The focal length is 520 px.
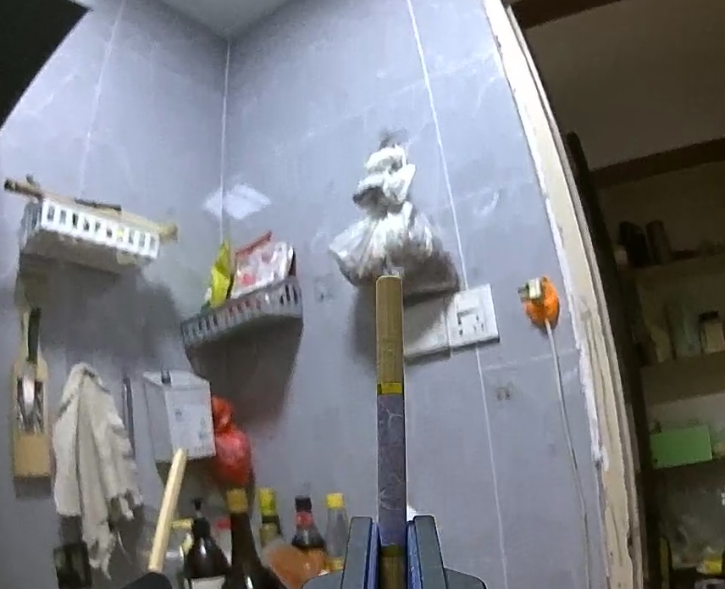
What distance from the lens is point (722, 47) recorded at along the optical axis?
135.4 cm

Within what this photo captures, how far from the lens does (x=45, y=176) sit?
86.7cm

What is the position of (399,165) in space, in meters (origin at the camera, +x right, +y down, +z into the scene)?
(0.064, -0.233, 0.919)

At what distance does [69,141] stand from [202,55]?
57.9 cm

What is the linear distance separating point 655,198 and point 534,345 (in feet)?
5.09

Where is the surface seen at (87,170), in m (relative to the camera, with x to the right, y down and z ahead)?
(-0.562, -0.279, 0.957)

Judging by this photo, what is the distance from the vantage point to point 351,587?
3.32 inches

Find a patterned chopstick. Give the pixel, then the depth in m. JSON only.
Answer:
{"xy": [389, 440], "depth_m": 0.116}

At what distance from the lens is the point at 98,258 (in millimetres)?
872

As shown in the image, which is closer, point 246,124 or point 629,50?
point 246,124

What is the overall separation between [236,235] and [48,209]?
20.02 inches

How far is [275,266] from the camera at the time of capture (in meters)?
1.01

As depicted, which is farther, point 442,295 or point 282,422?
point 282,422

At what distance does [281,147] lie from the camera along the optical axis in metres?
1.19

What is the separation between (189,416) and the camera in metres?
0.92

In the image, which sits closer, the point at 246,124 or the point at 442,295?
the point at 442,295

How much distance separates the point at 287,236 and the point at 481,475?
63.3 centimetres

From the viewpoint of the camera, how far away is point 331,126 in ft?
3.63
